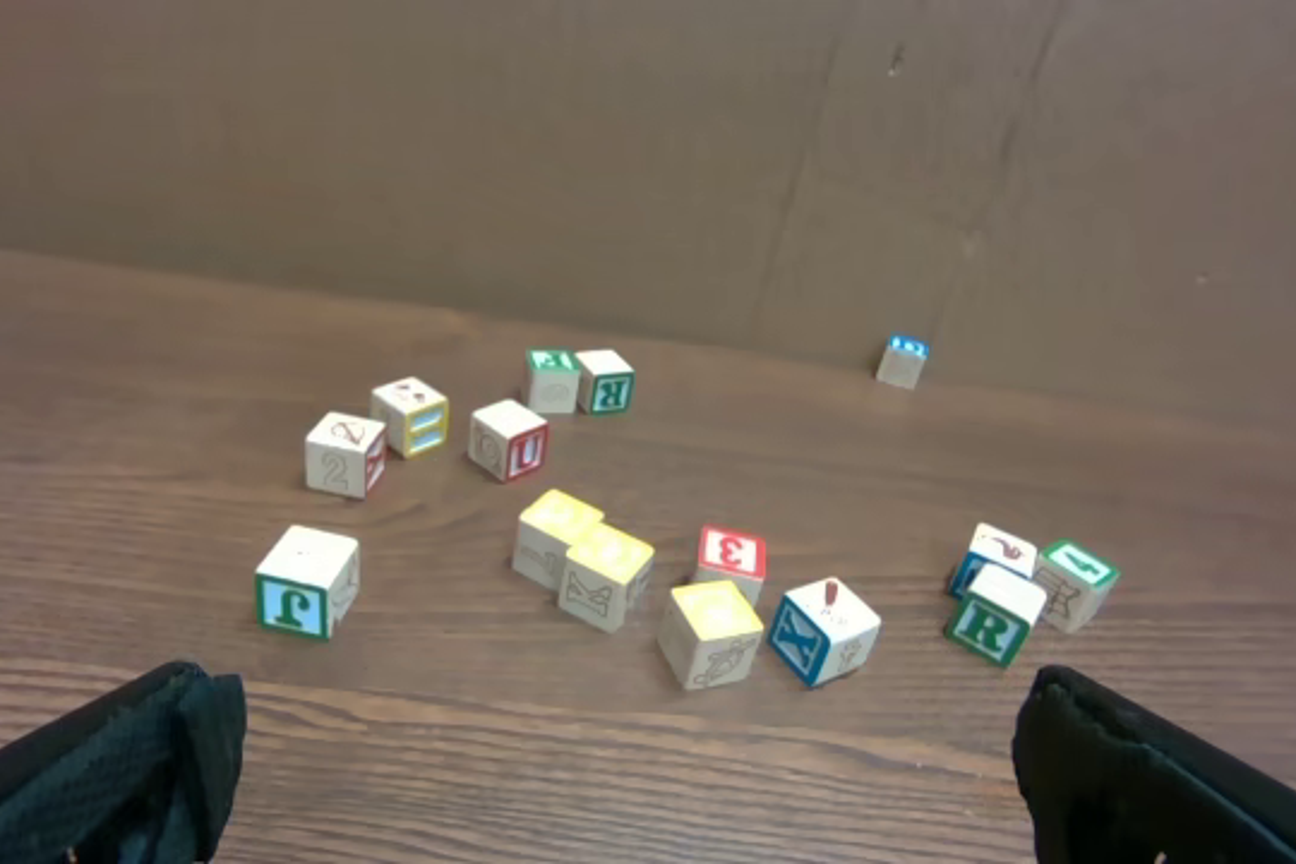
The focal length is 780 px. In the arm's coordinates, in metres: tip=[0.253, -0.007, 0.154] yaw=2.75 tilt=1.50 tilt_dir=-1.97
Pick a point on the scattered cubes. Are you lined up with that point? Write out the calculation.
Scattered cubes: pixel (610, 577)
Going straight down, the gripper lands: below the image
Gap right in the image ≈ 0.028 m
Gap up in the image ≈ 0.187 m
Image right, in the arm's axes = (cos(yaw), sin(yaw)) = (cos(2.75), sin(2.75)) = (-0.924, 0.382)
Image up, in the arm's axes = (-sin(yaw), cos(yaw)) = (-0.382, -0.924)
Move = gap right · image right + gap up · image up = 0.028 · (-0.924, 0.382) + 0.187 · (-0.382, -0.924) = (-0.097, -0.162) m
Target = tip + move = (0.253, -0.007) + (-0.097, -0.162) = (0.156, -0.169) m
Distance to move = √((-0.097)² + (-0.162)²) = 0.189 m
Lined up (within 0.02 m)? 0.189 ≥ 0.02, so no
